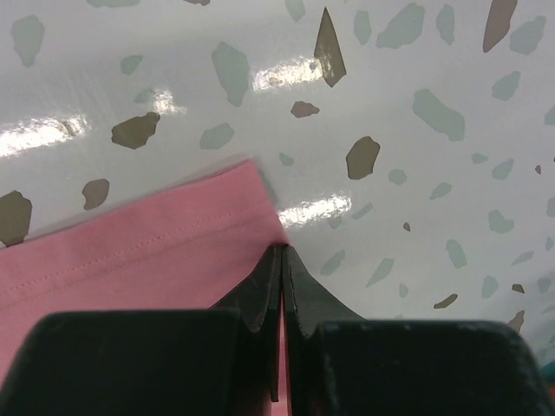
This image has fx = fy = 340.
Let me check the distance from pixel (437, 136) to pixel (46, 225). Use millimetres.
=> 166 millimetres
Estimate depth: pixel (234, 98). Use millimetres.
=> 129 millimetres
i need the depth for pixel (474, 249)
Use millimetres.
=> 175 millimetres
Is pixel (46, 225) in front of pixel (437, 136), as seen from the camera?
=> yes
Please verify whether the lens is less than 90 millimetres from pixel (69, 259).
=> no
